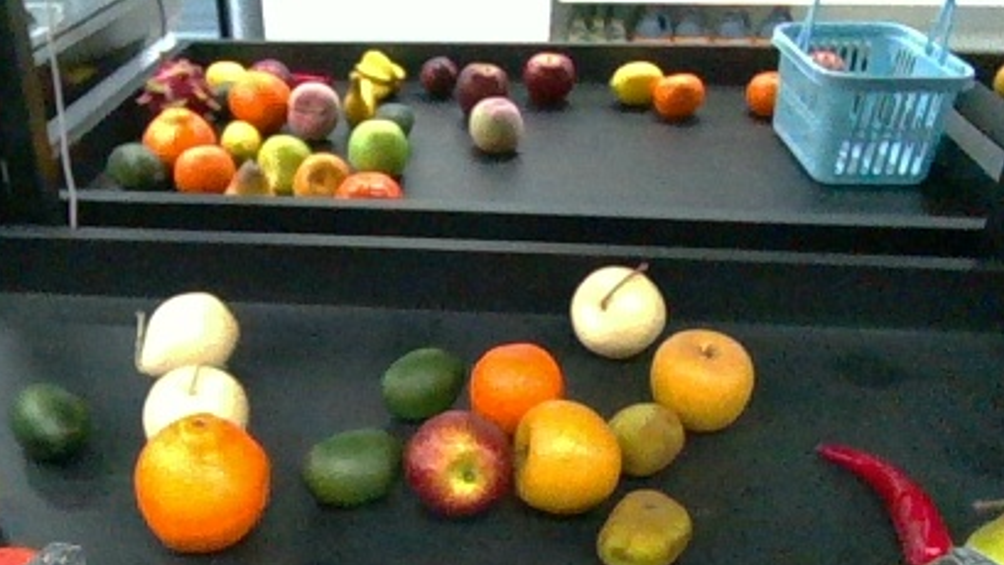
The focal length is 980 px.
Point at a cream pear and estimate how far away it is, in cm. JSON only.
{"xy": [617, 310], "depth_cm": 98.2}
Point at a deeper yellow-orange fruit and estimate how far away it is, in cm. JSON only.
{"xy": [568, 458], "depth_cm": 74.8}
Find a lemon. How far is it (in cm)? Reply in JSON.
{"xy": [637, 84], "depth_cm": 184.0}
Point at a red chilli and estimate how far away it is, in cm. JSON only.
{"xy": [914, 514], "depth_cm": 74.6}
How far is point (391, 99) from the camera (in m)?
1.906
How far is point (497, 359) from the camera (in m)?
0.868
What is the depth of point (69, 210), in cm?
116.7
